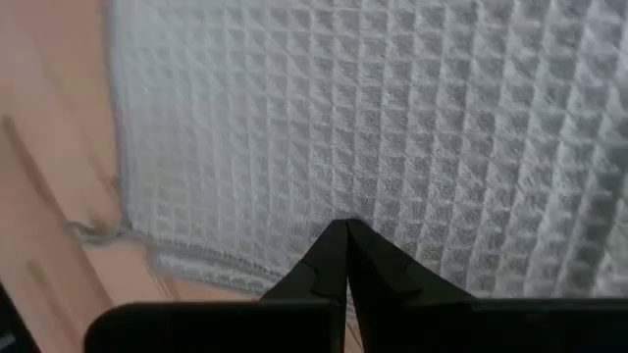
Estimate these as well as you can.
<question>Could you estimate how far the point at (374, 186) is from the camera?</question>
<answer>9.3 centimetres</answer>
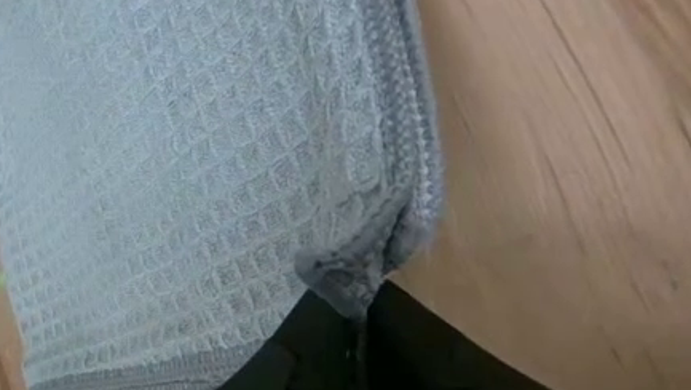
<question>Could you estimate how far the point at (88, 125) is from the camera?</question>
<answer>16.1 centimetres</answer>
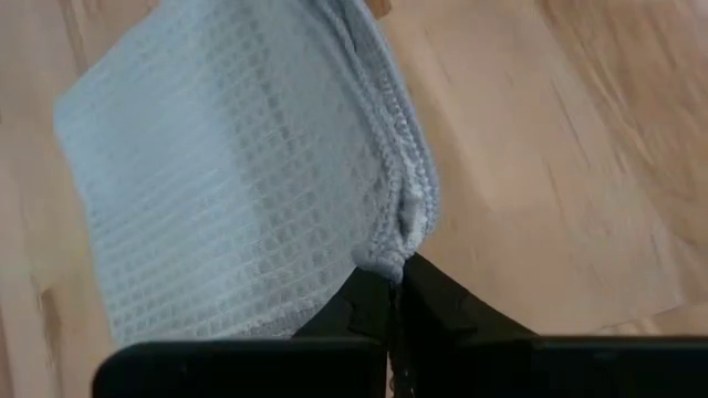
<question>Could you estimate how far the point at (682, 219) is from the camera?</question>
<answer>9.9 centimetres</answer>
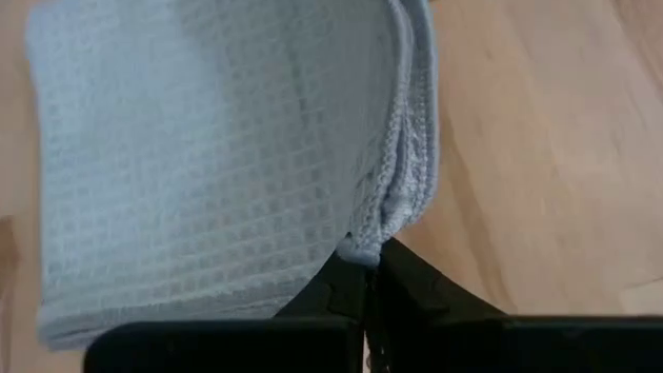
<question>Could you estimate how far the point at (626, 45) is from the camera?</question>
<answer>12.5 centimetres</answer>
